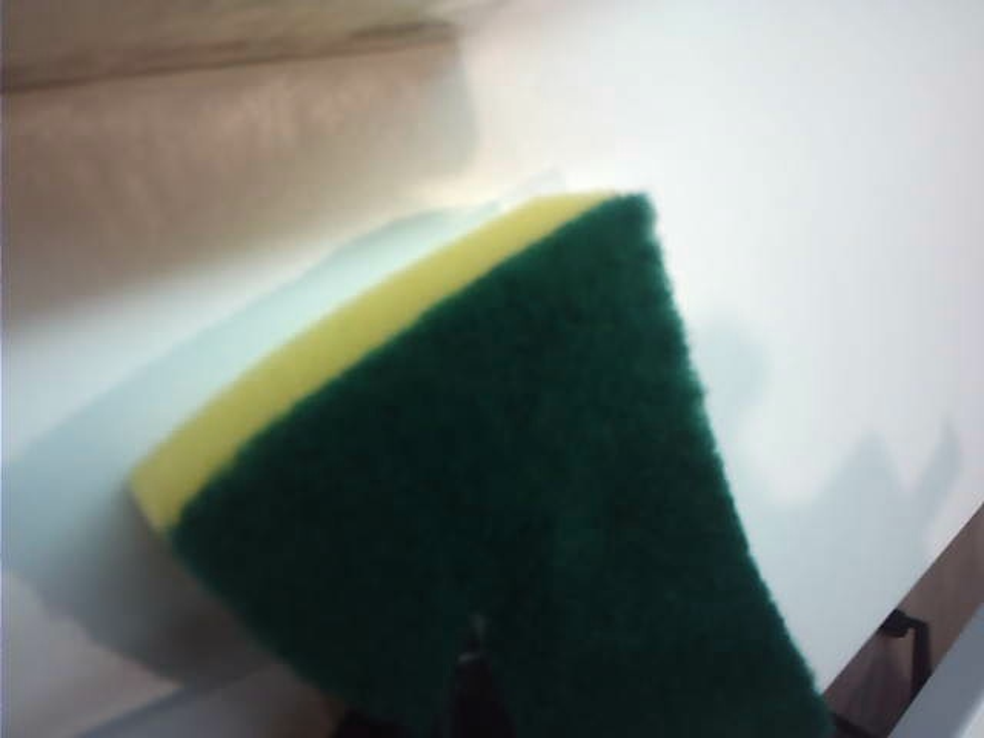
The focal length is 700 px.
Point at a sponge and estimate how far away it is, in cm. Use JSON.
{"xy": [483, 442], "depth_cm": 8.4}
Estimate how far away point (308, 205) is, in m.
0.096
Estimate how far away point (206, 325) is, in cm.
9.0
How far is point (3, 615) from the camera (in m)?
0.080
